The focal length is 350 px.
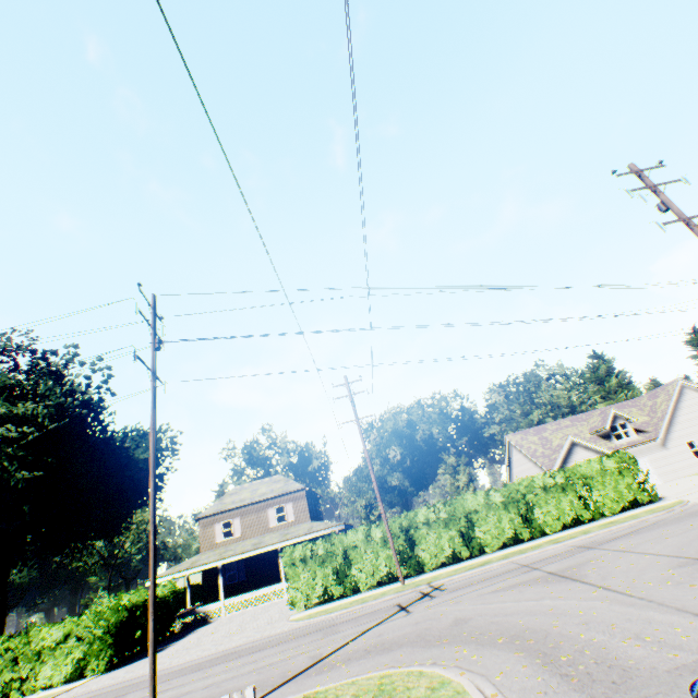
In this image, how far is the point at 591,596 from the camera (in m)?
9.02

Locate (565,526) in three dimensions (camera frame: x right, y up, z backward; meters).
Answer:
(13.67, -11.19, -22.03)

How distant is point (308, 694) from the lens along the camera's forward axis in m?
7.91

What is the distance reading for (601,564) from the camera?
11547 millimetres

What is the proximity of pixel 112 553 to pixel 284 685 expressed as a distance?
95.2 metres

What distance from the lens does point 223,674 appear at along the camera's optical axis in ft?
38.6

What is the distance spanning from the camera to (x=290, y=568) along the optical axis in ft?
65.4

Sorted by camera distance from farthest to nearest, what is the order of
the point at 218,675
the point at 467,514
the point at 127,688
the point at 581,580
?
1. the point at 467,514
2. the point at 127,688
3. the point at 218,675
4. the point at 581,580

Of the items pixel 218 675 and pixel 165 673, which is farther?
pixel 165 673

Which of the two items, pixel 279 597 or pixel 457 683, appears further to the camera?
pixel 279 597

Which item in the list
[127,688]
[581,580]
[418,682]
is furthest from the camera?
[127,688]

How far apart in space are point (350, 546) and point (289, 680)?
10968mm

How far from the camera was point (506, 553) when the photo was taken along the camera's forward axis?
1798 centimetres

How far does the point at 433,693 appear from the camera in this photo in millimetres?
6348

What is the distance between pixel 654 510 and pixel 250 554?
1075 inches

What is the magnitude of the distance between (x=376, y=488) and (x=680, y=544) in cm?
1275

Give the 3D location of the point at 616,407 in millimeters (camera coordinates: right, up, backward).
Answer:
(28554, -6223, -37219)

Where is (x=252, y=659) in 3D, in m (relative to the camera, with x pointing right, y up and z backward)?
(-3.47, -11.17, -12.56)

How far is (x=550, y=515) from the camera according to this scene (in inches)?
798

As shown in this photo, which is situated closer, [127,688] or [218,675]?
[218,675]

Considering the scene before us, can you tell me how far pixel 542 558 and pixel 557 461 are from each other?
18354 millimetres

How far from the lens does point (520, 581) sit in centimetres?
1235

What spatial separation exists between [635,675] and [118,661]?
26806 mm
